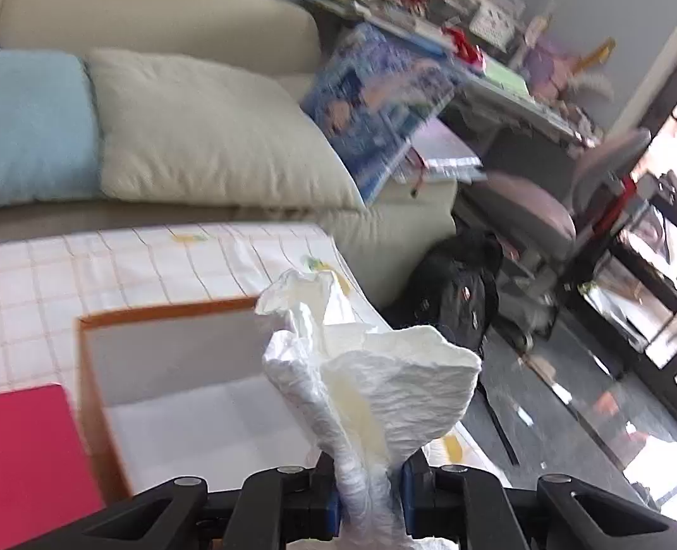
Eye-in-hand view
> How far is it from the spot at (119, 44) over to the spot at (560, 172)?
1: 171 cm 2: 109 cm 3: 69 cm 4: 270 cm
1
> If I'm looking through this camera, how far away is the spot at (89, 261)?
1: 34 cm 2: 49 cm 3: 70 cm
2
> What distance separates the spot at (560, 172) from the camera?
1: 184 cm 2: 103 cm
1
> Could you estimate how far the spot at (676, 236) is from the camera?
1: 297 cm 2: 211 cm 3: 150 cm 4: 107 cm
2
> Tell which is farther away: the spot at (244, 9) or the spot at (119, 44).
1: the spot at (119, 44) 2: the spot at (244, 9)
2
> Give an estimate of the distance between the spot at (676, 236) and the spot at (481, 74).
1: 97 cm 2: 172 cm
2
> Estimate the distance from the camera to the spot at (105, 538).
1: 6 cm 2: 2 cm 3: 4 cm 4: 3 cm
1
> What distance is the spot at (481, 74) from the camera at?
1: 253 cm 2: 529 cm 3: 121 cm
3
